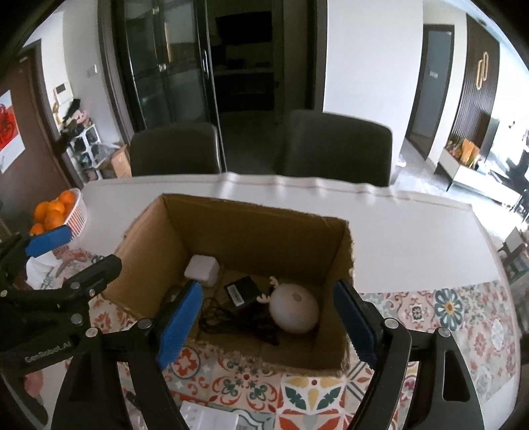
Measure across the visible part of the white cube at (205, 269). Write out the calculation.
Physical size ≈ 5.0 cm
Opposite edges: (188, 263), (218, 275)
Size in pixels = √((218 - 188)² + (275 - 263)²) = 32 px
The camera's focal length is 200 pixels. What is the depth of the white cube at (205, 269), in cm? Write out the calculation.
Distance from the camera = focal length × physical size / size in pixels = 200 × 5.0 / 32 = 31.2 cm
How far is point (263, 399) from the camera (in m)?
0.20
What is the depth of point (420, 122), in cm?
232.1
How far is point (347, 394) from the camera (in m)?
0.19
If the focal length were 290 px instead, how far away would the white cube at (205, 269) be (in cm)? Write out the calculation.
Distance from the camera = focal length × physical size / size in pixels = 290 × 5.0 / 32 = 45.3 cm
